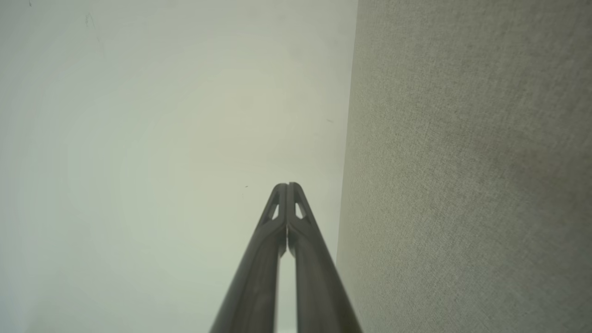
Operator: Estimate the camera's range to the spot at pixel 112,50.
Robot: The spot at pixel 112,50 sits about 412 millimeters away.
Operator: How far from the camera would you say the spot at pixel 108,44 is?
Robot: Somewhere near 412 millimeters.
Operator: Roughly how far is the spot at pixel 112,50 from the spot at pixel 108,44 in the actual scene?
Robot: roughly 15 millimeters
